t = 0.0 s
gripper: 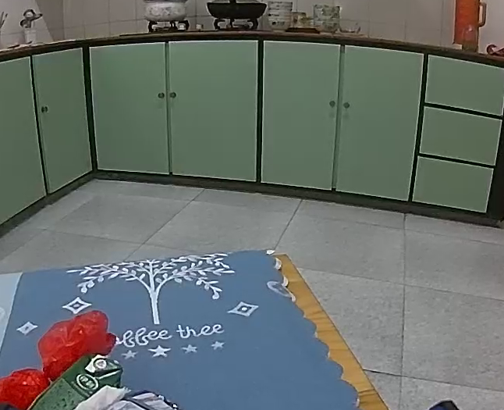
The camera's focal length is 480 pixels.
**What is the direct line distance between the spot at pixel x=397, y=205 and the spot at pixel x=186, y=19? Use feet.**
4.8

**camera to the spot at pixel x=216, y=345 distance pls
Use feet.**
1.5

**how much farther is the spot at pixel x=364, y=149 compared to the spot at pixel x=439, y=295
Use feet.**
2.1

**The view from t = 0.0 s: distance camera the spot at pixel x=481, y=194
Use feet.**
6.7

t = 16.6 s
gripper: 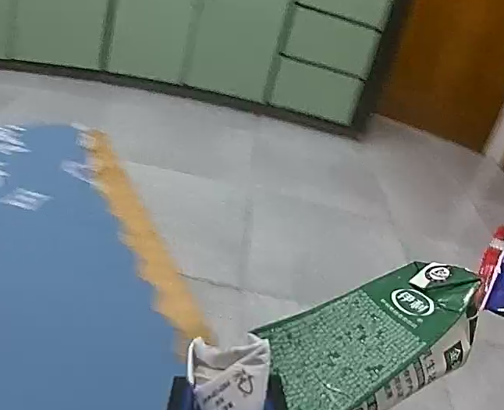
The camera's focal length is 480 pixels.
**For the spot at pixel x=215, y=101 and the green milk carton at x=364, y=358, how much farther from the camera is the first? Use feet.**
6.4

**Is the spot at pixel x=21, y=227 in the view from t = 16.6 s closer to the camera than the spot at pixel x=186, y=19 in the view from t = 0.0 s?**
yes

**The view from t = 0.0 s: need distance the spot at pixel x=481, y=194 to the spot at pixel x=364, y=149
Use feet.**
1.9

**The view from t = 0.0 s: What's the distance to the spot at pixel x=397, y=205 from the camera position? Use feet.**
7.2

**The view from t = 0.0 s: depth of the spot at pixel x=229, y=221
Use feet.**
6.7

